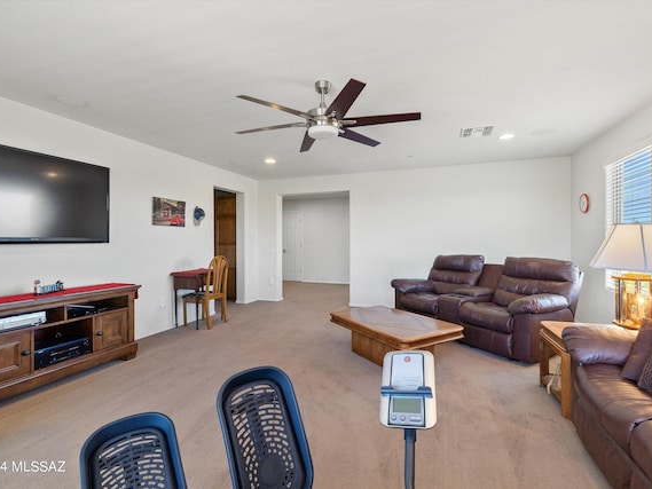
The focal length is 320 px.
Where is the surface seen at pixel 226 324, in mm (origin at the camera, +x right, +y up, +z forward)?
(-1408, -1138, 4613)

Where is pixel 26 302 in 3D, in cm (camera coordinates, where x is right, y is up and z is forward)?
(-227, -44, 250)

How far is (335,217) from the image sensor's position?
8.68 meters

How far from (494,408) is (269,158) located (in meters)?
4.06

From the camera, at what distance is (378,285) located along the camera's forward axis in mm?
5770

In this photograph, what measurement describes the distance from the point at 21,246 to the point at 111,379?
143 centimetres

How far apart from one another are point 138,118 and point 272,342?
9.00 ft

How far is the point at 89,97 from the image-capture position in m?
2.77

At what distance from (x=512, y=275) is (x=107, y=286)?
15.0 ft

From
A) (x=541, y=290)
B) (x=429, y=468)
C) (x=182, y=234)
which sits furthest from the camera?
(x=182, y=234)

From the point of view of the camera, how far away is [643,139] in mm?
2874

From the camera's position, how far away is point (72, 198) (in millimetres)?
3216

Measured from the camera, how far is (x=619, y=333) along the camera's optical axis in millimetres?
1936

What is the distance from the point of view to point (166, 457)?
0.82 m

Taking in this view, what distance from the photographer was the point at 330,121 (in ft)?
8.06

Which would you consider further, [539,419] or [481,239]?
[481,239]

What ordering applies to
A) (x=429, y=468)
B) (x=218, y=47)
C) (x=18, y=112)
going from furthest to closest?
(x=18, y=112), (x=218, y=47), (x=429, y=468)

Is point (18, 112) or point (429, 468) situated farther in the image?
point (18, 112)

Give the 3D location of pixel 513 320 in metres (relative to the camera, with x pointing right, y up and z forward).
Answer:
(1.86, -0.75, 3.16)

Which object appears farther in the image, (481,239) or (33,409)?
(481,239)

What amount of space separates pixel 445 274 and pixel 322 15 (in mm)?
3775

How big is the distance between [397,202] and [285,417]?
16.5 feet

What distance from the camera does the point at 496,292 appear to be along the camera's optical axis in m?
3.93
